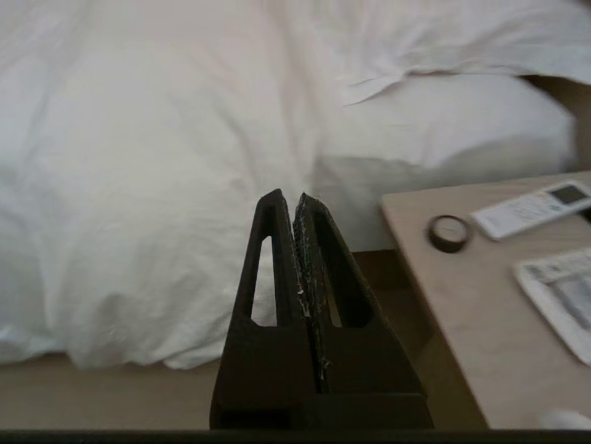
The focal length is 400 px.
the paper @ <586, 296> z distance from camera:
19.1 in
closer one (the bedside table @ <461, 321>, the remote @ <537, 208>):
the bedside table
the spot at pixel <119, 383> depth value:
33.9 in
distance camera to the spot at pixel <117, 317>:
21.0 in
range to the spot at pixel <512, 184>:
25.3 in
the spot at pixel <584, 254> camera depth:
20.7 in
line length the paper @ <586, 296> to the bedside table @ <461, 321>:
5.8 in
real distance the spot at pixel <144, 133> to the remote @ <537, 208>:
21.6 in
